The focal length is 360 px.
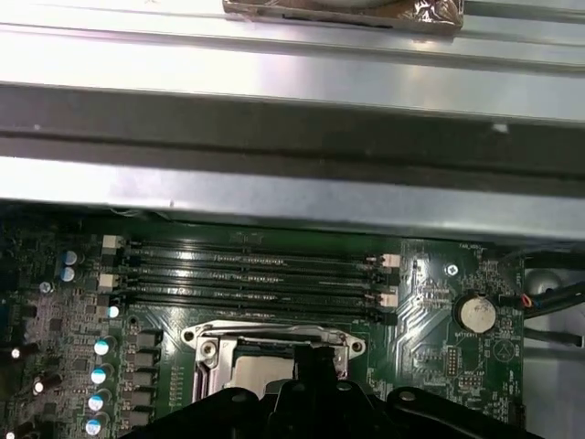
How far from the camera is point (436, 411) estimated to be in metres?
0.10

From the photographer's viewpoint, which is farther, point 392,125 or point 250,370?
point 250,370

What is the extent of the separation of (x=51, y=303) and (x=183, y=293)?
0.243ft

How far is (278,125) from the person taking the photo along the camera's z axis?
5.9 cm

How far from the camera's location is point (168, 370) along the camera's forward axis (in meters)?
0.20

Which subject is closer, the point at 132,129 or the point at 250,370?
the point at 132,129

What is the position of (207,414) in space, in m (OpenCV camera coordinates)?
(-0.022, 0.052, 0.097)

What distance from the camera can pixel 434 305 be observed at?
20.6 cm

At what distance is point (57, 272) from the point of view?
0.665 feet

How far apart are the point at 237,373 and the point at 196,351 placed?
2.5 centimetres

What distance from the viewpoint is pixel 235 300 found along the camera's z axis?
0.20m

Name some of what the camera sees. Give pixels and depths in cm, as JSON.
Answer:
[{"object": "grey case wall", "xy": [292, 193], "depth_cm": 5.9}]

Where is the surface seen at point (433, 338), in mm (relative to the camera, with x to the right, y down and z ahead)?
(81, 65, 205)

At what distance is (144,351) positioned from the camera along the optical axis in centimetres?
19.6

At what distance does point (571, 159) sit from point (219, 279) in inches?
6.78

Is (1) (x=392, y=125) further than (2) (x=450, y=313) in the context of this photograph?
No

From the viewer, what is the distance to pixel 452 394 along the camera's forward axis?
0.20 m
